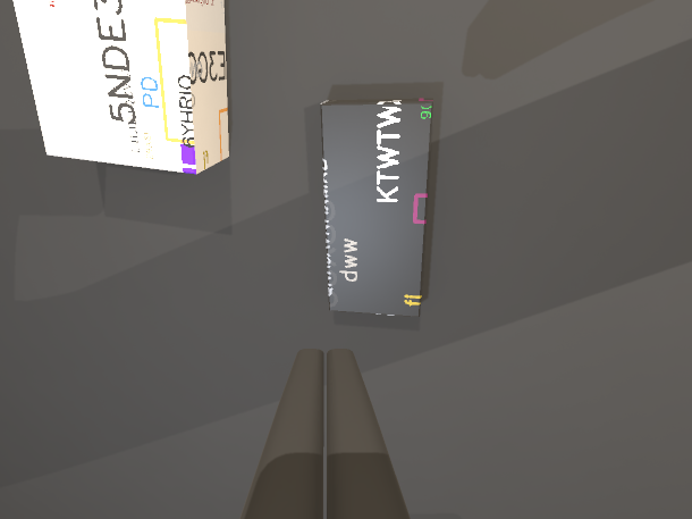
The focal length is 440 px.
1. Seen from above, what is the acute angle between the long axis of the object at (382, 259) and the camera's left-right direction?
~89 deg
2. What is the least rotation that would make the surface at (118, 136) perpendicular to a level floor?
~90 deg
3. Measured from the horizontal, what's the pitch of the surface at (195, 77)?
~89 deg
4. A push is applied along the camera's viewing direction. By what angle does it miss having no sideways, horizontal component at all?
~26 deg
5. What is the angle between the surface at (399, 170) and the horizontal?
~0 deg
